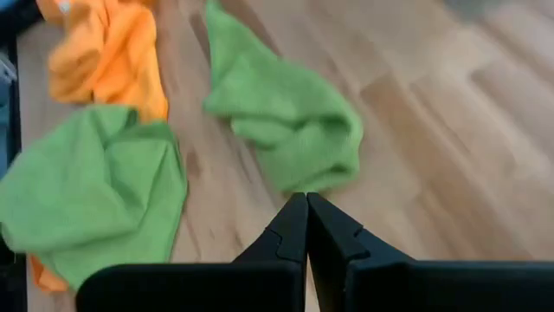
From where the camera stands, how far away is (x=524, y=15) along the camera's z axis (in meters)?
0.271

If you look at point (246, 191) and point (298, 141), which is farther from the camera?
point (246, 191)

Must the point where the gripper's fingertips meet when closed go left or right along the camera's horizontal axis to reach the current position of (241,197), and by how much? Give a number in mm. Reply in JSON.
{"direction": "left", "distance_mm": 53}

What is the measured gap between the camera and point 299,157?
0.808 ft

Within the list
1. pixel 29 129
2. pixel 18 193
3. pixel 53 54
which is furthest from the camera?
pixel 29 129

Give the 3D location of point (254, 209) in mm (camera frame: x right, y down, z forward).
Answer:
(-29, 54, 286)

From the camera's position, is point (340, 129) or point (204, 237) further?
point (204, 237)

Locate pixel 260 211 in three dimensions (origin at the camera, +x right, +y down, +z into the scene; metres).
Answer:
(-0.021, 0.055, 0.284)

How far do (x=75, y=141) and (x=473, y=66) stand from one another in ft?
1.382

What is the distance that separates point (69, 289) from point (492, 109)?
0.478 metres

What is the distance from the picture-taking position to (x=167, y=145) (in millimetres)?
326

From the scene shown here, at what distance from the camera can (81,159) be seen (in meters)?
0.295

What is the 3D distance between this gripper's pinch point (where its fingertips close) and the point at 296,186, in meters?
0.143

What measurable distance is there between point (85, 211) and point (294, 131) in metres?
0.225

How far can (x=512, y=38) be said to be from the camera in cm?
26.7

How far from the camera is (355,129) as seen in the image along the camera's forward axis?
0.236 m

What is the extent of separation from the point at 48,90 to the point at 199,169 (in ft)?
1.109

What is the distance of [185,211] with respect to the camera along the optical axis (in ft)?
1.009

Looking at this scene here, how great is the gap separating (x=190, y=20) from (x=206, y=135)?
7.68 inches

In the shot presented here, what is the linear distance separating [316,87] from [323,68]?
2.06 inches

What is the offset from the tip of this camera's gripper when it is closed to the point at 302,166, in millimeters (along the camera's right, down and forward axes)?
(7, -10, 135)

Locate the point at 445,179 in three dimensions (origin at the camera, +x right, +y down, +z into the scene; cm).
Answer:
(14.3, 2.0, 24.5)

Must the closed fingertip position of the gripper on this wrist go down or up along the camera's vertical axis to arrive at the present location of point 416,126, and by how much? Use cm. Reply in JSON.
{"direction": "up", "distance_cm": 4.7}

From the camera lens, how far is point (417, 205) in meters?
0.245

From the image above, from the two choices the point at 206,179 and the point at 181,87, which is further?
the point at 181,87

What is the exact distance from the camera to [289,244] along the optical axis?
6.5 centimetres

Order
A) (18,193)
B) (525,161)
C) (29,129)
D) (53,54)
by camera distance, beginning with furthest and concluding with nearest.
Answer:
(29,129), (53,54), (18,193), (525,161)
